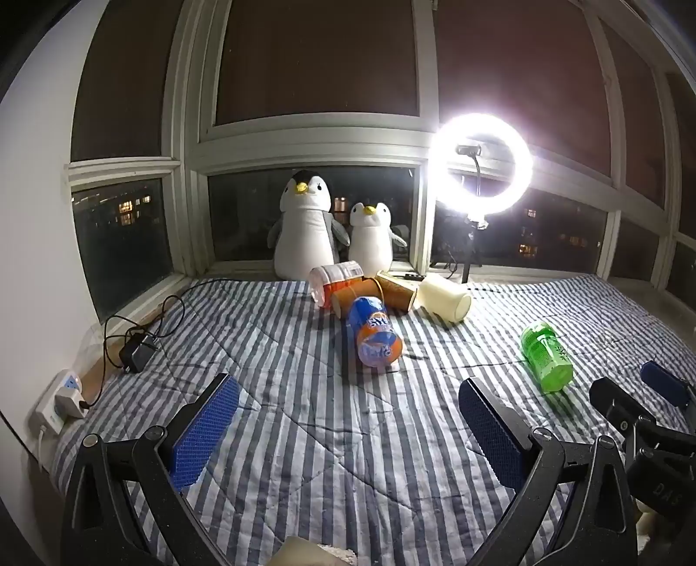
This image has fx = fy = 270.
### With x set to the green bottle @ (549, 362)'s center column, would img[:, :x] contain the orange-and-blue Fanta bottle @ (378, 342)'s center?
yes

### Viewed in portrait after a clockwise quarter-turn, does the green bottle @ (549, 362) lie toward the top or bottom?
bottom

